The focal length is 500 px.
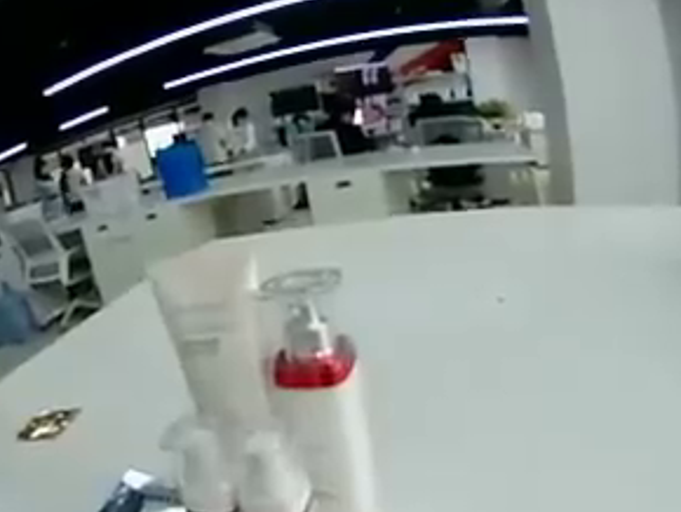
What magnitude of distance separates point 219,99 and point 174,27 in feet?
4.081

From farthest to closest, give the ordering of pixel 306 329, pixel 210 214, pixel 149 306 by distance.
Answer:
1. pixel 210 214
2. pixel 149 306
3. pixel 306 329

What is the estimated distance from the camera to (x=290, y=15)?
5.225m

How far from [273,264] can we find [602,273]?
1.948 ft

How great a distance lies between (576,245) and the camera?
2.594 feet

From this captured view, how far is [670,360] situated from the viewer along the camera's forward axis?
398 millimetres

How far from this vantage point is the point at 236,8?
437.9cm

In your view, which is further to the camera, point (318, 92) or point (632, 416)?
point (318, 92)

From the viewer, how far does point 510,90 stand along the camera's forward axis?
5291 mm

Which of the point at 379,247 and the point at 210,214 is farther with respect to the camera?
the point at 210,214

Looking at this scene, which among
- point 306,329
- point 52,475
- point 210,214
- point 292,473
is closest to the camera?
point 292,473

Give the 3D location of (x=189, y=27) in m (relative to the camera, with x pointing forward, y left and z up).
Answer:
(4.461, 1.418, 2.396)

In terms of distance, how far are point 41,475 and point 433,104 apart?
4.335m

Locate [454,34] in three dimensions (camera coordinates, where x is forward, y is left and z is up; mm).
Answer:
(5422, -1412, 2716)

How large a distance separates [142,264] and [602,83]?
2.885 meters

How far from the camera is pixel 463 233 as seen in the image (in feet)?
3.144

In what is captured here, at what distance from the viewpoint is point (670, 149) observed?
7.585 feet

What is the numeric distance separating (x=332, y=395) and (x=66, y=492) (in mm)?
283

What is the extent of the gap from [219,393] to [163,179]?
2.972 m

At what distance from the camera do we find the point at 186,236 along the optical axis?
2816mm

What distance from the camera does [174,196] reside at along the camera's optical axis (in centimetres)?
297.0

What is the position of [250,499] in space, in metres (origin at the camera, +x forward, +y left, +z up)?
(0.187, 0.037, -0.102)

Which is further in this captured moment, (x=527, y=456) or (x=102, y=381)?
(x=102, y=381)
